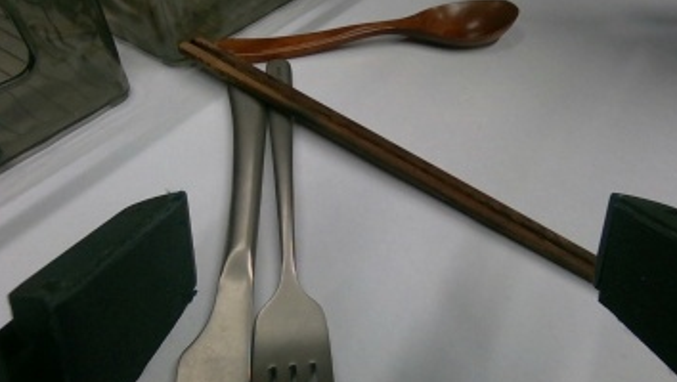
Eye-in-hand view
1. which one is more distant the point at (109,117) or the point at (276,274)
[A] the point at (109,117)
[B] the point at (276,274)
A
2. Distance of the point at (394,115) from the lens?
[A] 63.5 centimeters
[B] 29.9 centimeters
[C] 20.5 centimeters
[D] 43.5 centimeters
C
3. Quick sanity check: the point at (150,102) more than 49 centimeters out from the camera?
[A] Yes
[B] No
B
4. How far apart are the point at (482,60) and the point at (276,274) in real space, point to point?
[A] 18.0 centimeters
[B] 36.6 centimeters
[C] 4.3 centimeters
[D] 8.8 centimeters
A
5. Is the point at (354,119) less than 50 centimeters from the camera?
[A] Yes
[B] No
A
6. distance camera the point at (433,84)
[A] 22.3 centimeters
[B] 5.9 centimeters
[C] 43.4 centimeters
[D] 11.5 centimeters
A
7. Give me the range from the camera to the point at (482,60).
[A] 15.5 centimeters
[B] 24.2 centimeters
B
